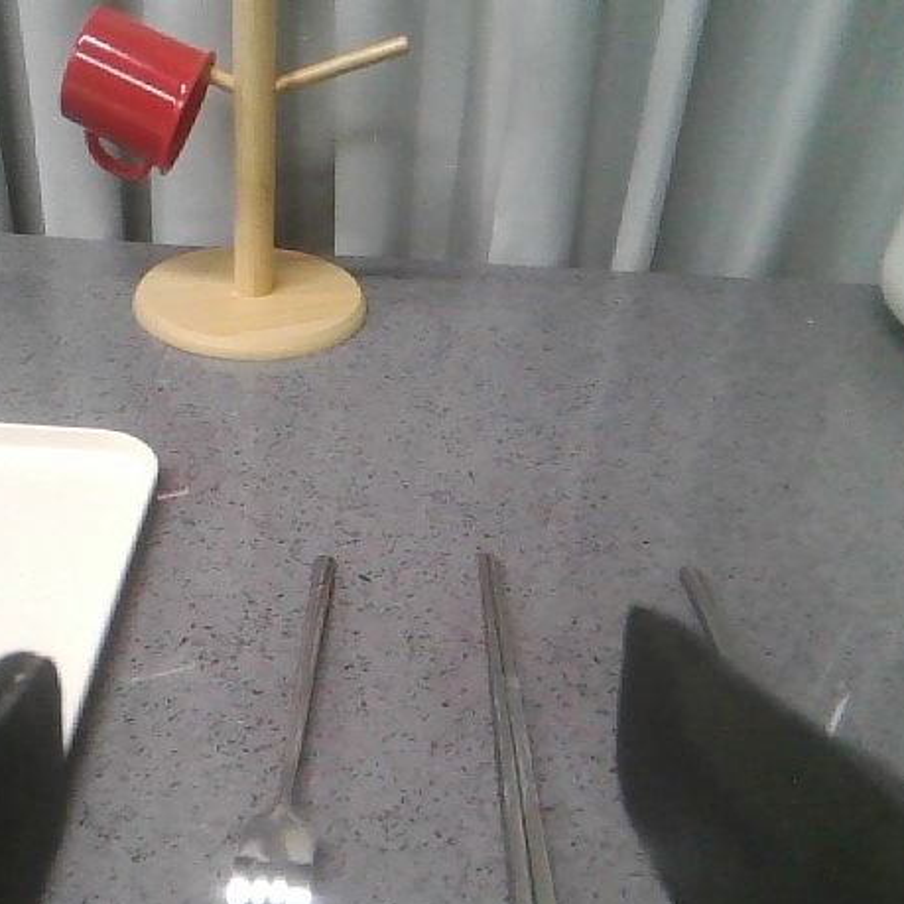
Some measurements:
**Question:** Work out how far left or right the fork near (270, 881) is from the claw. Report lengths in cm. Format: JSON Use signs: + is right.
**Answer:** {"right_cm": -2.2}

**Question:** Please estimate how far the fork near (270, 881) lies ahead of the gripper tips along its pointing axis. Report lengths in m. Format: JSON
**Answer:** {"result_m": 0.135}

